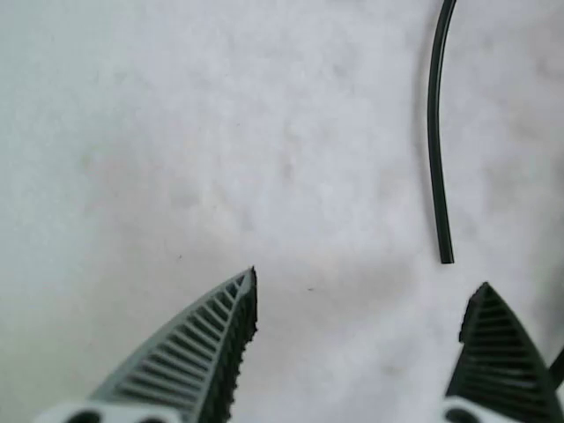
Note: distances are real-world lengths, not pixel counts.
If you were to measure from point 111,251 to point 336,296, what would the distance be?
8.8cm

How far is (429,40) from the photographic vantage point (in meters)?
0.14

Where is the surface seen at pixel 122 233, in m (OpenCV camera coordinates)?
(-0.059, 0.010, 0.157)

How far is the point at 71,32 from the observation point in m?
0.17

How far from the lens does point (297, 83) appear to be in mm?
147

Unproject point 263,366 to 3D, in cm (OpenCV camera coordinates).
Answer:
(-0.3, 5.6, 14.1)

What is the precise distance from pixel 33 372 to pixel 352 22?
18.1 centimetres

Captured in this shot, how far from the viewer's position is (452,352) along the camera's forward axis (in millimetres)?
129

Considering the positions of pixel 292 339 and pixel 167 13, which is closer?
pixel 292 339

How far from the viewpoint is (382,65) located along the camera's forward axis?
14.1 cm

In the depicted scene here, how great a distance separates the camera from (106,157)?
0.531 ft

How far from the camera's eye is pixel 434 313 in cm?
13.1

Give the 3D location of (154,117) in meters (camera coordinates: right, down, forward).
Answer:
(-0.047, -0.035, 0.159)

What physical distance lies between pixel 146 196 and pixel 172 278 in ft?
0.11

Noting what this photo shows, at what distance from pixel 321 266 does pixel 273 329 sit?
28 millimetres

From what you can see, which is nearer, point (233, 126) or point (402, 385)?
point (402, 385)

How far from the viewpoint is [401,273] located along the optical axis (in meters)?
0.13

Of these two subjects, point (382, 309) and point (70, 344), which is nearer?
point (382, 309)

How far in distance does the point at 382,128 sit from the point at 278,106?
3.8 cm

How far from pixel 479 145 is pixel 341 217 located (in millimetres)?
51

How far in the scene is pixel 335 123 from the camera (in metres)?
0.14
